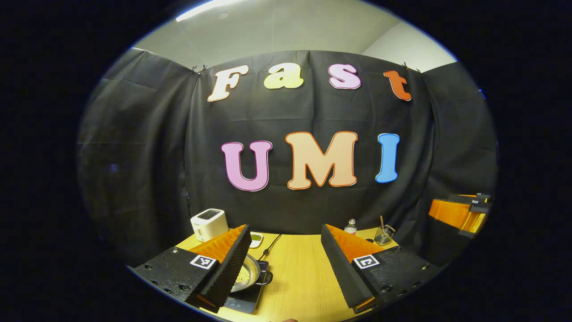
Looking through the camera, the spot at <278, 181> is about 710 millimetres away.
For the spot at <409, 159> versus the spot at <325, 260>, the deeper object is the spot at <409, 159>.
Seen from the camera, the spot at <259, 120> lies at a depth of 711 millimetres.
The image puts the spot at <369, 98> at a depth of 618 millimetres.
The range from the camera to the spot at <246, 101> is 728 millimetres.
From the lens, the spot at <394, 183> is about 630 millimetres away.
